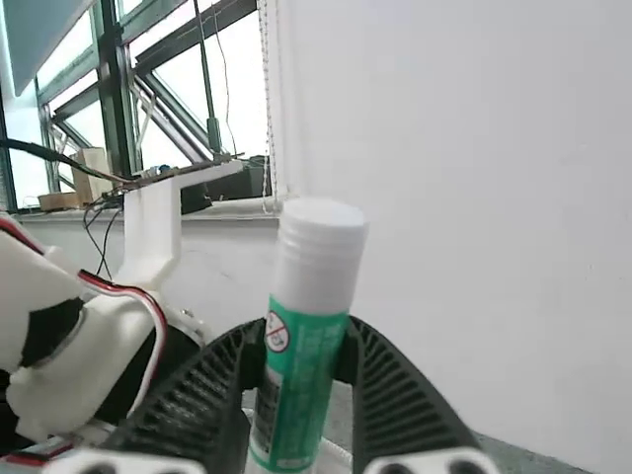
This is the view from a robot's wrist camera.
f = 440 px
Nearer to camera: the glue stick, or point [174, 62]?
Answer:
glue stick
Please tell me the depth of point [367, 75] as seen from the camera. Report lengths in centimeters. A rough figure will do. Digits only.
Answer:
54
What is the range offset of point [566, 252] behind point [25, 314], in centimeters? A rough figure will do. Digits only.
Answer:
29
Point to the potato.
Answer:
Not in this picture
